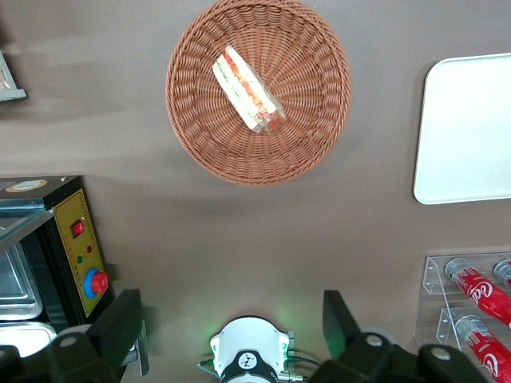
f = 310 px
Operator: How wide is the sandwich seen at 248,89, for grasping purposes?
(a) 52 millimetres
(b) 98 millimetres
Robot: (a) 52 millimetres
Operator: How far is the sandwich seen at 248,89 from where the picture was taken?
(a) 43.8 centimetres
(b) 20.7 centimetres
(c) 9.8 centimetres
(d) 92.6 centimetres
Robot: (a) 43.8 centimetres
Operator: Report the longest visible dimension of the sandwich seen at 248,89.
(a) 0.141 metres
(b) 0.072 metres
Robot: (a) 0.141 metres
